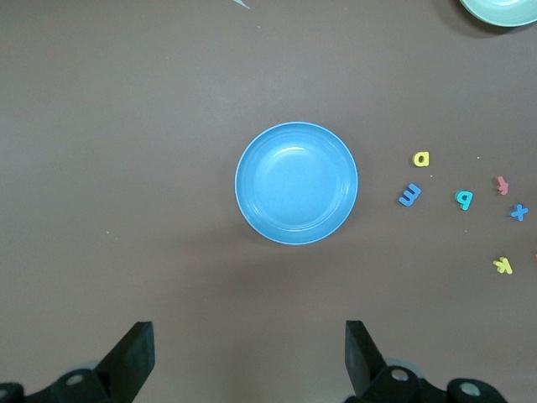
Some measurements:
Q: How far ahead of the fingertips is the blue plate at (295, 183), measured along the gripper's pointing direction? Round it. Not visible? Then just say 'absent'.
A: About 15 inches.
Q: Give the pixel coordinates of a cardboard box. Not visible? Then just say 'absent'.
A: absent
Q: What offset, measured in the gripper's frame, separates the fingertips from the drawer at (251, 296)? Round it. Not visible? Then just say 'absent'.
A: absent
